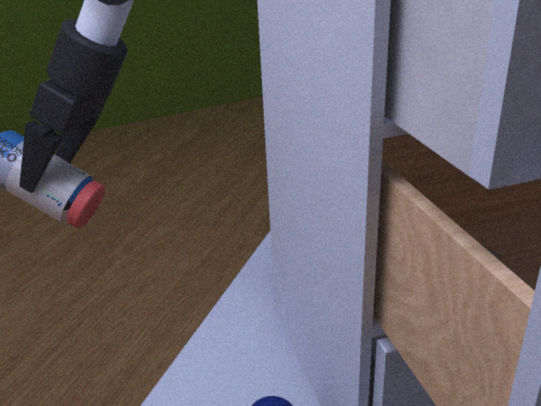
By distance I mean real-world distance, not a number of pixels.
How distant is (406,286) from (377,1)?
0.14 metres

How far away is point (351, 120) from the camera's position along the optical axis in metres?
0.29

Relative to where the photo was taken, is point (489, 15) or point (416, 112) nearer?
point (489, 15)

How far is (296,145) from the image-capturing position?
0.39m

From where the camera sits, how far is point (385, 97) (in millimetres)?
264

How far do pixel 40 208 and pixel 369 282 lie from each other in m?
0.46

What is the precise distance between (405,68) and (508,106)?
0.07 meters

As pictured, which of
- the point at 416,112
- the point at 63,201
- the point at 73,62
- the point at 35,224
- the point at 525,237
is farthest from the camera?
the point at 35,224

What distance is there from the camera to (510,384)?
0.716 feet

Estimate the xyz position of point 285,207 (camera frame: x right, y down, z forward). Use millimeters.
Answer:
(12, 4, 451)

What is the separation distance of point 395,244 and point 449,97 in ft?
0.32

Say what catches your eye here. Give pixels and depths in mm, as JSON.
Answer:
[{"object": "jar", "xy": [54, 186], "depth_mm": 622}]

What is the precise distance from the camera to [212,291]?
6.696 feet

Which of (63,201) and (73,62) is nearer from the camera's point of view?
(73,62)

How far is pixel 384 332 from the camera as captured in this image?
340 mm

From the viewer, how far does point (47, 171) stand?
625mm

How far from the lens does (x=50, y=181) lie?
2.041 feet

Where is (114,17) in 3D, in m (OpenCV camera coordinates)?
(-0.153, -0.182, 0.544)
